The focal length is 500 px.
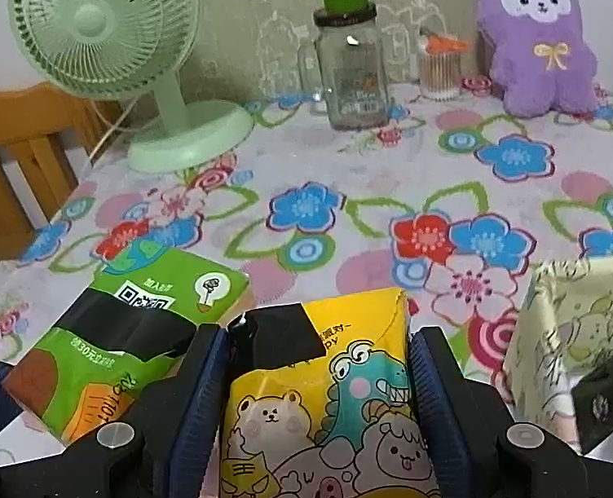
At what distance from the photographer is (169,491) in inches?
2.82

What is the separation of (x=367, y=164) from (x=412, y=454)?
0.445 m

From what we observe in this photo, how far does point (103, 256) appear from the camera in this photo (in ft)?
1.557

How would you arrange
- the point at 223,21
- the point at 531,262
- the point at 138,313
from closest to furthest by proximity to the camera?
the point at 138,313 → the point at 531,262 → the point at 223,21

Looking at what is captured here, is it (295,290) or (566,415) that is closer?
(566,415)

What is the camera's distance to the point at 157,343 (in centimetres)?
13.2

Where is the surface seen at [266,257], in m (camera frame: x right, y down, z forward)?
(-0.034, 0.008, 0.427)

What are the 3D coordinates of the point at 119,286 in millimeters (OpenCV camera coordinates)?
(-59, 12, 151)

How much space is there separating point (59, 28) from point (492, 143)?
47.2 cm

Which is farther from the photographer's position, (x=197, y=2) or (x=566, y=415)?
(x=197, y=2)

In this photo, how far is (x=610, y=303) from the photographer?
22.1 cm

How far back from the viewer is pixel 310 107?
0.651 m

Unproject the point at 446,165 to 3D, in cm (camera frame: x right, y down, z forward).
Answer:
(14.0, -8.3, 48.6)

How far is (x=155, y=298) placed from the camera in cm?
14.5

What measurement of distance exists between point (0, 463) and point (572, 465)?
1.217ft

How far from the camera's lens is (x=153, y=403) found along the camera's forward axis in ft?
0.298

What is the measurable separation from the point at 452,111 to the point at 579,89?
159 millimetres

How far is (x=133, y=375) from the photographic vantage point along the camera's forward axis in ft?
0.412

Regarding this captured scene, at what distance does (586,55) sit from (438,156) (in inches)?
9.25

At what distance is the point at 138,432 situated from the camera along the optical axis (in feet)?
0.261

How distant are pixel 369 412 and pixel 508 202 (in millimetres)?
371

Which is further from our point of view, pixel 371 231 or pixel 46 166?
pixel 46 166

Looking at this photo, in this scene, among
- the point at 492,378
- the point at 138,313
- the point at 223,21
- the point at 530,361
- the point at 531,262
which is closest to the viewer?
the point at 138,313
